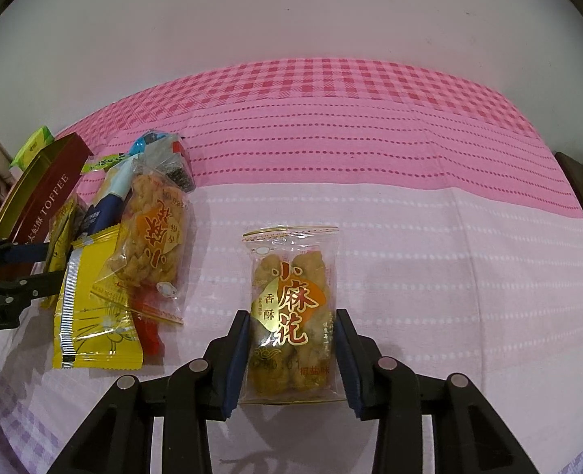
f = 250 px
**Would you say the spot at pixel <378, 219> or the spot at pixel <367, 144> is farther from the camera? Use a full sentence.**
Between the spot at pixel <378, 219> and the spot at pixel <367, 144>, the greater distance from the camera belongs to the spot at pixel <367, 144>.

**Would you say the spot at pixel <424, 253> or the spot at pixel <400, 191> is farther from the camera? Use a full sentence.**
Between the spot at pixel <424, 253> and the spot at pixel <400, 191>, the greater distance from the camera belongs to the spot at pixel <400, 191>.

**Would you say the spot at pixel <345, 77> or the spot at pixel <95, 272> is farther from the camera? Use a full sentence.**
Between the spot at pixel <345, 77> and the spot at pixel <95, 272>, the greater distance from the camera belongs to the spot at pixel <345, 77>.

